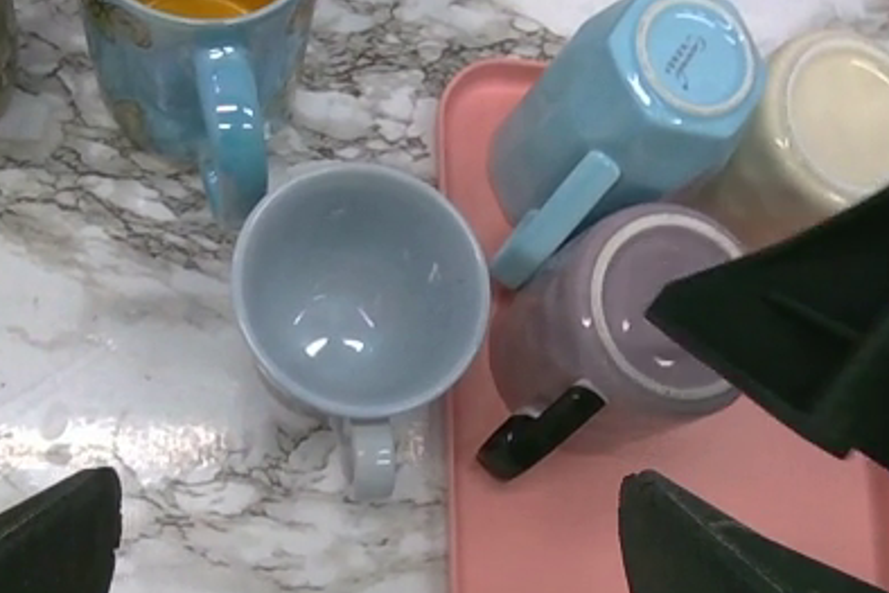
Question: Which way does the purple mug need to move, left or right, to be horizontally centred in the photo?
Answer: left

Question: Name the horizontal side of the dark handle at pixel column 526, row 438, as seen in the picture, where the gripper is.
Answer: left

